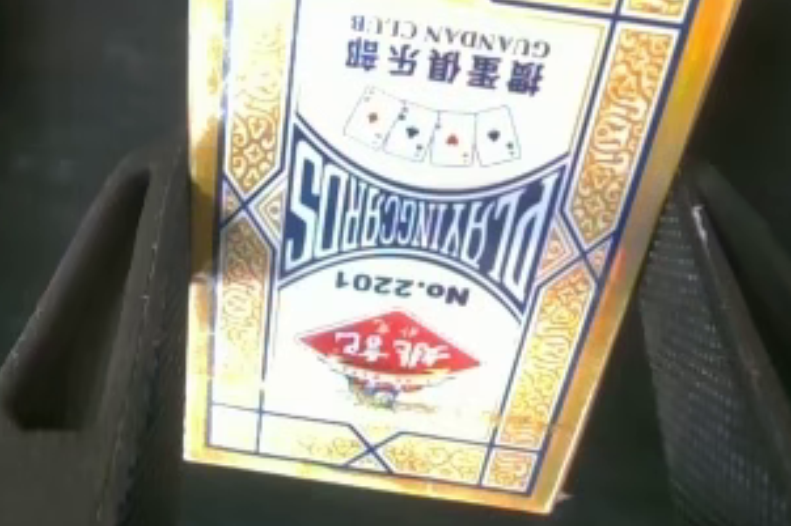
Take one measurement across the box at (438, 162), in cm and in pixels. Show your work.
True size ≈ 6.4 cm
Opposite edges: (189, 126), (663, 196)
Size in pixels = √((663 − 189)² + (196 − 126)²) = 479 px
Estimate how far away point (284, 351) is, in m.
0.133
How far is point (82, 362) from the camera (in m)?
0.095
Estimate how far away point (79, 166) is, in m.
0.206
